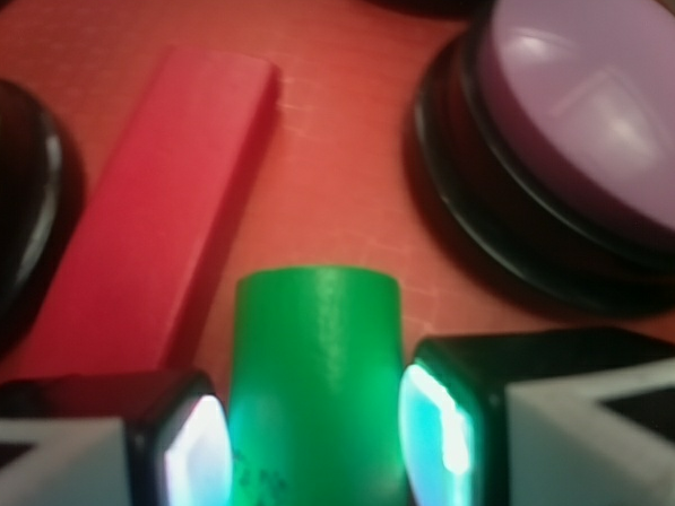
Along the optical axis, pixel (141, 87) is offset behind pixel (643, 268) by 3.0 centimeters.
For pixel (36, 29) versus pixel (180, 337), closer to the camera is pixel (180, 337).
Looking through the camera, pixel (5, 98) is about 7.3 centimeters away.
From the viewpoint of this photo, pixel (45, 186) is 7.5 centimeters away.
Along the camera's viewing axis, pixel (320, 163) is 9.5 centimeters out.
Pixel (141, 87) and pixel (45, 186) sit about 4.0 centimeters from each other.
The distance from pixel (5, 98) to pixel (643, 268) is 13.7 centimeters.
